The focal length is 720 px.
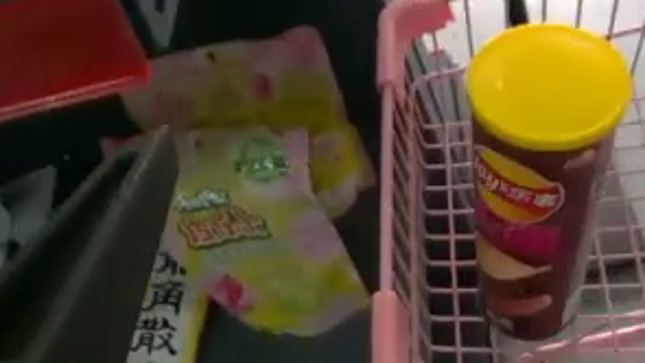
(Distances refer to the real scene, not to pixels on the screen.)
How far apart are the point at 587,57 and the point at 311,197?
0.24 m

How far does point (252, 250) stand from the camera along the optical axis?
55.2cm

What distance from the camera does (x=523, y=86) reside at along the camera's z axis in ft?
0.97

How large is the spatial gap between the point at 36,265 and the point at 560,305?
1.188 feet

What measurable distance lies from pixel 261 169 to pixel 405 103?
4.34 inches

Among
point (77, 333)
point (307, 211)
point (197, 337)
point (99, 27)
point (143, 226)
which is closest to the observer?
point (77, 333)

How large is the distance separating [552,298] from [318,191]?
268mm

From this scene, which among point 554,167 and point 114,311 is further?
point 554,167

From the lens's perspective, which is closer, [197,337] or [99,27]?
[99,27]

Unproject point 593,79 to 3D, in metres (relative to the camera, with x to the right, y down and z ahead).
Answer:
(0.114, -0.043, 0.290)

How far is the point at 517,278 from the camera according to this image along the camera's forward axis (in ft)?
1.25

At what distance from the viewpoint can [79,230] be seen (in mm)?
101

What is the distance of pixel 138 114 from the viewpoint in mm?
594

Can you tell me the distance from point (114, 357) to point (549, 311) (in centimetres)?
35.3

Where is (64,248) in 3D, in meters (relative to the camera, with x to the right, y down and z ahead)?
(-0.034, 0.009, 0.098)

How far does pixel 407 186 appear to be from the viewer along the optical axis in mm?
434

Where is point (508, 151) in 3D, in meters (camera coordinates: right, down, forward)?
(0.079, -0.012, 0.297)

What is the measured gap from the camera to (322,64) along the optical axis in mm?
551

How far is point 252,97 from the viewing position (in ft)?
1.88

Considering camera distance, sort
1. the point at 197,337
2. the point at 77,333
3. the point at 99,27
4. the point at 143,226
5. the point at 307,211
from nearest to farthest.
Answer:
the point at 77,333 < the point at 143,226 < the point at 99,27 < the point at 307,211 < the point at 197,337

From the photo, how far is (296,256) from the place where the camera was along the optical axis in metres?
0.55

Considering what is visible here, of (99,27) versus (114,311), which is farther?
(99,27)

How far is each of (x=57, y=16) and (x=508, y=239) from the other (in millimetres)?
226
